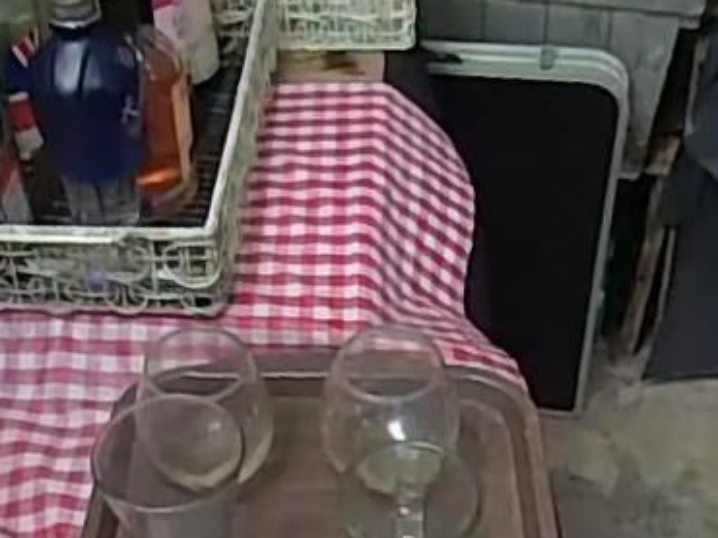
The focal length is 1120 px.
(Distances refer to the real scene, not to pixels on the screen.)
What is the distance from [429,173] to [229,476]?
394 millimetres

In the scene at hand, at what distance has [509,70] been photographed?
4.489 ft

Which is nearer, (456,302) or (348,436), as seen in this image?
(348,436)

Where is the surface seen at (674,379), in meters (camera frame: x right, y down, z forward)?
(0.468, 0.165, 1.722)

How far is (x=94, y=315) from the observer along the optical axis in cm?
82.7

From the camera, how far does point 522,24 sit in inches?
55.19

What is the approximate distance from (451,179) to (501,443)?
0.34 metres

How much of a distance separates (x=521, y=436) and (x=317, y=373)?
152 millimetres

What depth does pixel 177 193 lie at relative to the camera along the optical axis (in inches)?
36.36

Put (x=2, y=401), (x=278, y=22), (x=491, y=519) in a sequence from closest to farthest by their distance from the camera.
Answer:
(x=491, y=519), (x=2, y=401), (x=278, y=22)

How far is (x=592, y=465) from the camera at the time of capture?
5.418ft

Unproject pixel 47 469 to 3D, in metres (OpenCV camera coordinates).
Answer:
(-0.216, 0.139, 0.764)

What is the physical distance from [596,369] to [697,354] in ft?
0.48

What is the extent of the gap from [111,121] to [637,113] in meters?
0.89

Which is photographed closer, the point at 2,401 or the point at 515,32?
the point at 2,401

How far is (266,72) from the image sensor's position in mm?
1050

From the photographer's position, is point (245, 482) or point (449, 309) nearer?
point (245, 482)

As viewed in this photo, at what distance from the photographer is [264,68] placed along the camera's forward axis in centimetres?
104.5

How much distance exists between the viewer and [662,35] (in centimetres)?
139.7

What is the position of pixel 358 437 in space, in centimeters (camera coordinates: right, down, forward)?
(-0.1, 11.5, 76.8)

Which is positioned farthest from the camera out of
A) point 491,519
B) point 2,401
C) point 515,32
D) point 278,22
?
point 515,32

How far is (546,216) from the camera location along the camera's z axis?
59.57 inches

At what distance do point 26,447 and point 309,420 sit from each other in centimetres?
20.2
